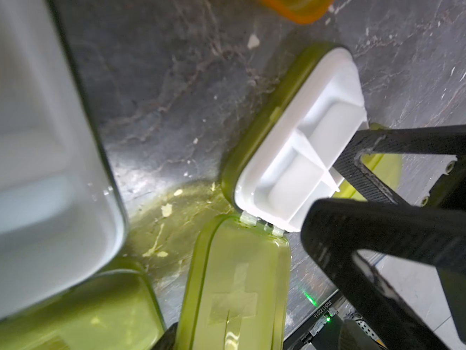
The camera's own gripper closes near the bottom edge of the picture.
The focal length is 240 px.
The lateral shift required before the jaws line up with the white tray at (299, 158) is 15 mm right.
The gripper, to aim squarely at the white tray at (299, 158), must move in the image up.
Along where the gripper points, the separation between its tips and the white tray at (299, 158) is 34 mm.
